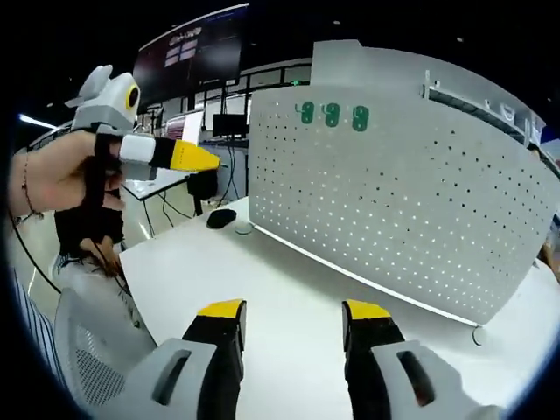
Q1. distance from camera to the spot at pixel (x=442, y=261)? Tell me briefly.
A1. 24.0 centimetres or so.

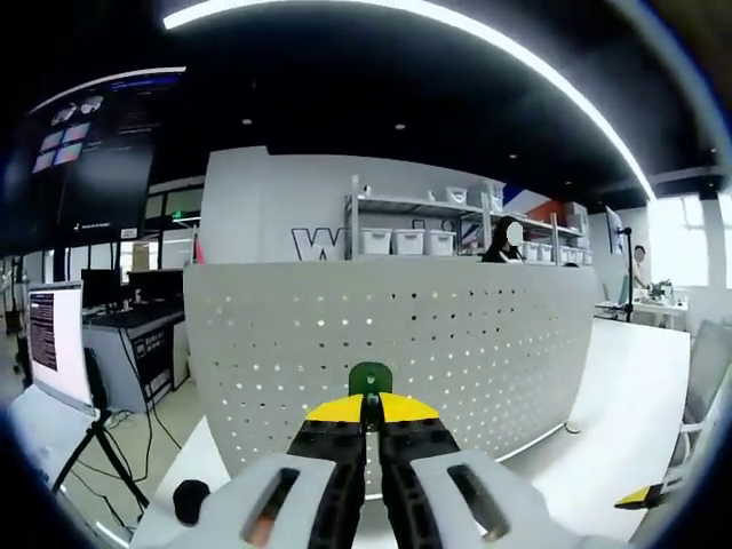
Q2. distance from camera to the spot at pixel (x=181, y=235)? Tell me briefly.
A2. 261.5 centimetres or so.

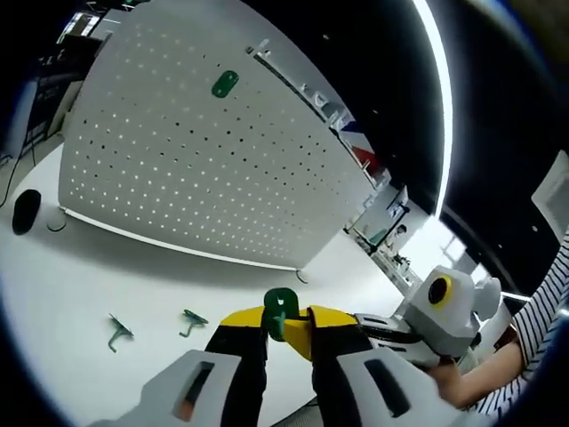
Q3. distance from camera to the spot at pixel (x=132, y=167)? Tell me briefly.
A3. 21.0 centimetres or so.

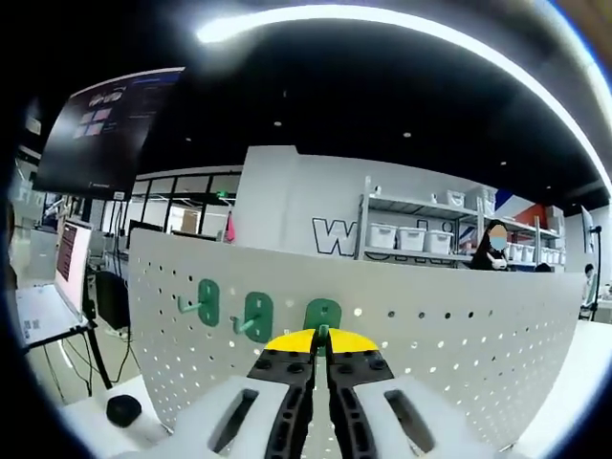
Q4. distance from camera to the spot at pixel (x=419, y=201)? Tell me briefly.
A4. 207.9 centimetres or so.

